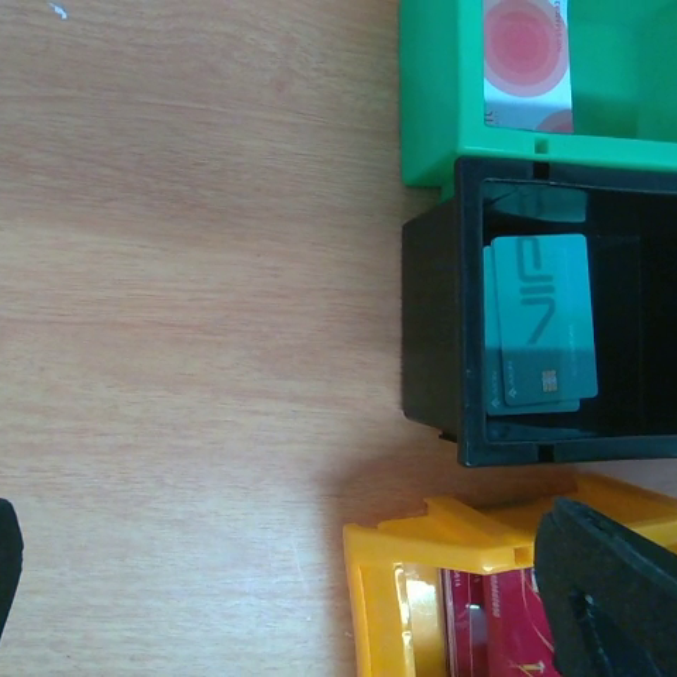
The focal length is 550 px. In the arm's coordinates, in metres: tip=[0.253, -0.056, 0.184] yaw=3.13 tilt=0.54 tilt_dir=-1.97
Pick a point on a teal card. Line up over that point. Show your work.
Teal card: at (542, 281)
Where the gripper would land: (199, 417)
Error right in the picture ≈ 0.172 m
Error up in the picture ≈ 0.069 m
Picture right, in the arm's axes = (cos(yaw), sin(yaw)) = (cos(3.13), sin(3.13)) = (-1.000, 0.012)
Picture up, in the arm's axes = (-sin(yaw), cos(yaw)) = (-0.012, -1.000)
Move = error right * picture right + error up * picture up = 0.172 * (-1.000, 0.012) + 0.069 * (-0.012, -1.000) = (-0.173, -0.067) m
New position = tip + move = (0.253, -0.056) + (-0.173, -0.067) = (0.080, -0.123) m
Distance to move = sqrt((-0.173)^2 + (-0.067)^2) = 0.186 m
Lined up before moving (within 0.02 m)? 0.186 >= 0.02, so no
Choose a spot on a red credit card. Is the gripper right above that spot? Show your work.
Red credit card: at (521, 642)
Where the gripper would land: (199, 417)
Error right in the picture ≈ 0.150 m
Error up in the picture ≈ -0.105 m
Picture right, in the arm's axes = (cos(yaw), sin(yaw)) = (cos(3.13), sin(3.13)) = (-1.000, 0.012)
Picture up, in the arm's axes = (-sin(yaw), cos(yaw)) = (-0.012, -1.000)
Move = error right * picture right + error up * picture up = 0.150 * (-1.000, 0.012) + (-0.105) * (-0.012, -1.000) = (-0.149, 0.107) m
New position = tip + move = (0.253, -0.056) + (-0.149, 0.107) = (0.104, 0.051) m
Distance to move = sqrt((-0.149)^2 + 0.107^2) = 0.183 m
Lined up (within 0.02 m)? 0.183 >= 0.02, so no
